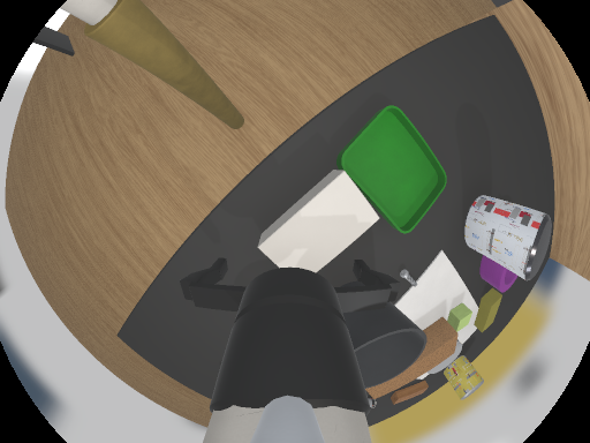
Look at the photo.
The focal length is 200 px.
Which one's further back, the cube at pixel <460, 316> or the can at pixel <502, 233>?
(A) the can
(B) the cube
B
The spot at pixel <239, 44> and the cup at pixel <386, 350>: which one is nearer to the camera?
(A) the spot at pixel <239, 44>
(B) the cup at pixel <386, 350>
B
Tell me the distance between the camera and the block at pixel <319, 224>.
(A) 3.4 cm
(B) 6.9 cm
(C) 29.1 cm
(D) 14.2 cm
D
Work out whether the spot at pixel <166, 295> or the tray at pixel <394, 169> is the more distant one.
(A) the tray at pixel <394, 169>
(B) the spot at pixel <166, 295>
B
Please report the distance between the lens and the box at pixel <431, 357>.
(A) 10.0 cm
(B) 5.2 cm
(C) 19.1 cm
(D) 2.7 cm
C
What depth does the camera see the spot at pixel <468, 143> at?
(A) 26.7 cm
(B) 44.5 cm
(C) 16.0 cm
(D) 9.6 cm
C
